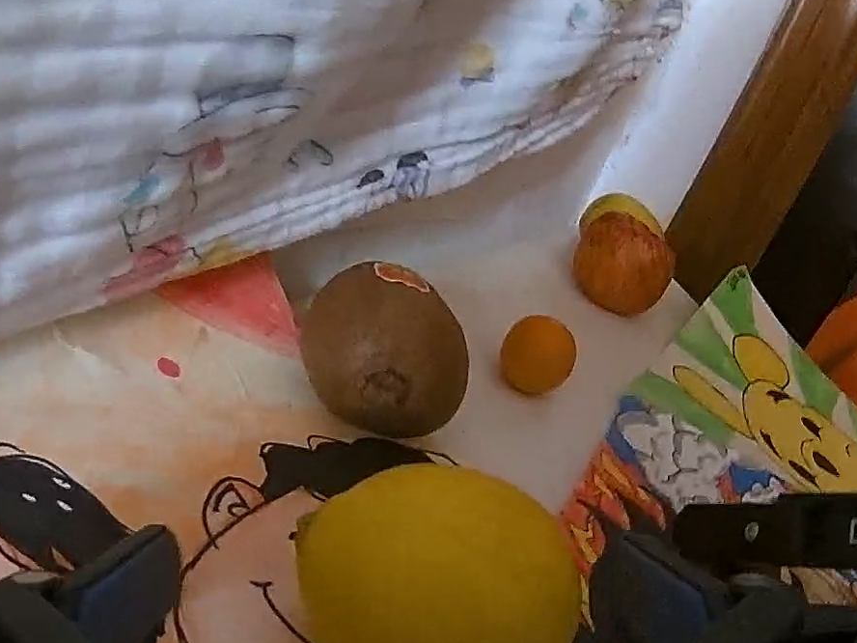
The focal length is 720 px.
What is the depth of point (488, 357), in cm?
30.9
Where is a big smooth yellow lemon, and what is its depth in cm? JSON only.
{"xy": [438, 582], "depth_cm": 13.2}
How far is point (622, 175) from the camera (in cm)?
52.4
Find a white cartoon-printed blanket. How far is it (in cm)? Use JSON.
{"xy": [10, 12], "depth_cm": 8.9}
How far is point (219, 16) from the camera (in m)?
0.123
